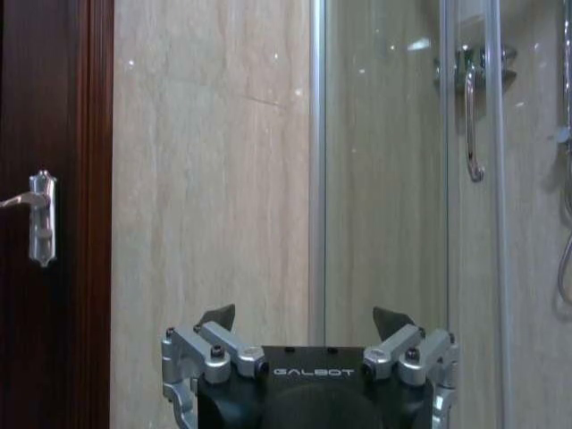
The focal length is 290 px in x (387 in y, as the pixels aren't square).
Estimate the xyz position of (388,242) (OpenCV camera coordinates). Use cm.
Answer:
(22.2, 4.5, 65.5)

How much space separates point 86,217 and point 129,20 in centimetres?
32.3

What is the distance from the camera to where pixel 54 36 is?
2.019 ft

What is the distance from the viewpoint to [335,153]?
2.664 feet

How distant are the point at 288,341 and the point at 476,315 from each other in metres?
0.456

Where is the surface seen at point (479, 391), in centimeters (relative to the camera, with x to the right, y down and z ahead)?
(33.5, 23.3, 51.0)

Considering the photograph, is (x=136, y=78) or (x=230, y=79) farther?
(x=230, y=79)

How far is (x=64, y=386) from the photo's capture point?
0.553 metres

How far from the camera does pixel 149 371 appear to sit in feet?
2.011

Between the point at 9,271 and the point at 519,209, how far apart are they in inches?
62.39

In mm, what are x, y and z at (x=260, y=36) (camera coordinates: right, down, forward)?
(-80, -363, 777)

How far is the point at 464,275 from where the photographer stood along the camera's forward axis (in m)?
0.530

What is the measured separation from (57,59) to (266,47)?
476 millimetres

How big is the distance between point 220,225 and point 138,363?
0.279 meters

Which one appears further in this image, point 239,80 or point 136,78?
point 239,80

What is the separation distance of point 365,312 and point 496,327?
27.1cm

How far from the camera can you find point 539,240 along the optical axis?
1.095m

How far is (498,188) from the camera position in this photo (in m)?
0.510

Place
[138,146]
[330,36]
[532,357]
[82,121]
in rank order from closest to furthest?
[82,121]
[138,146]
[330,36]
[532,357]

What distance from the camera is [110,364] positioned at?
1.849 ft

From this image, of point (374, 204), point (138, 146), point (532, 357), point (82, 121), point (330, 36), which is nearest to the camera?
point (82, 121)

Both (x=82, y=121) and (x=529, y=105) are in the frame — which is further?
(x=529, y=105)

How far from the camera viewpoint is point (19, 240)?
577 mm
